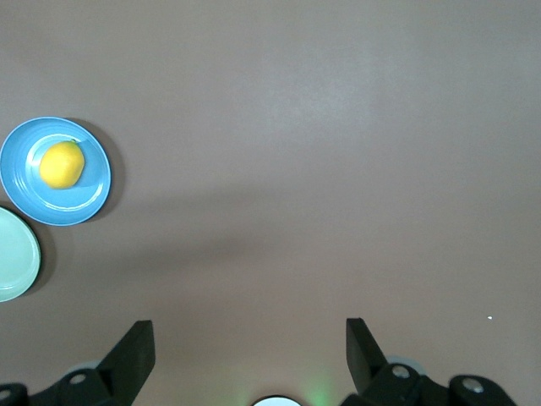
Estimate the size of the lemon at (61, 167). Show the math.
True size ≈ 7.9 cm
Edges: (61, 142), (61, 188)
Apparent size = 188 - 142 = 46 px
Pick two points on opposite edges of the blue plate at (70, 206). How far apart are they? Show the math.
True size ≈ 19.7 cm
Edges: (55, 117), (55, 225)
Apparent size = 225 - 117 = 108 px
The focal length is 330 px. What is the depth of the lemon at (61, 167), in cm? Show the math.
Distance = focal length * true size / apparent size = 330 * 7.9 / 46 = 56.7 cm
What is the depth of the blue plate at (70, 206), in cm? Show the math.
Distance = focal length * true size / apparent size = 330 * 19.7 / 108 = 60.2 cm
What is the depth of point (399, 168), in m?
0.622
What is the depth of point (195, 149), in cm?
60.8
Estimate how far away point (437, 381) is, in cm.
71.7
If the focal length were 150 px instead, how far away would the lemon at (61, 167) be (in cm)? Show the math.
Distance = focal length * true size / apparent size = 150 * 7.9 / 46 = 25.8 cm
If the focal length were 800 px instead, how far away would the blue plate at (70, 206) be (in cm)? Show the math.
Distance = focal length * true size / apparent size = 800 * 19.7 / 108 = 145.9 cm
